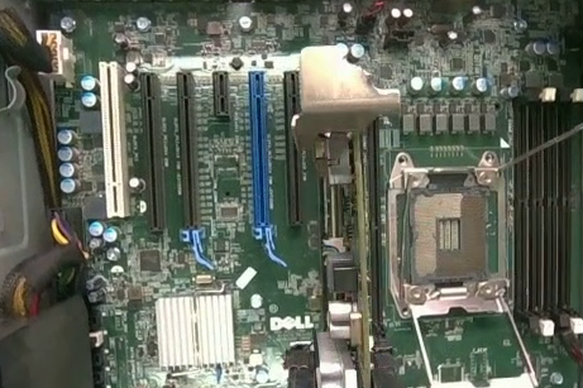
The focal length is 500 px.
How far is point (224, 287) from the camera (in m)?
0.294
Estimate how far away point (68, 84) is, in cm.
27.7
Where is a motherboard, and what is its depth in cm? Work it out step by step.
Location: (223, 238)
Edges: (81, 218), (522, 196)
Size in the image = sqrt((522 - 81)^2 + (218 - 196)^2) = 442 px
Actual size: about 26.5 cm
Distance = focal length * actual size / size in the image = 500 * 26.5 / 442 = 30.0 cm
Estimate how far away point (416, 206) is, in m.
0.306
